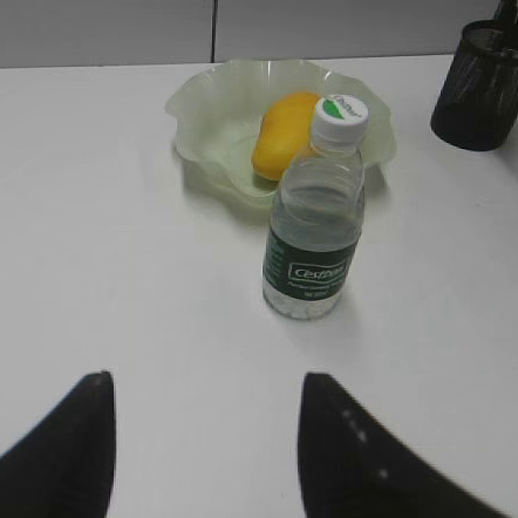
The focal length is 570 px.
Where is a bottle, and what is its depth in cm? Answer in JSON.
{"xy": [319, 199], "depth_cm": 35.9}
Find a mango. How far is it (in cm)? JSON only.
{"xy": [285, 123], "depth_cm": 53.0}
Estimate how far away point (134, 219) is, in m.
0.512
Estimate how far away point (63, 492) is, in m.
0.082
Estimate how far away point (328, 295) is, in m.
0.421
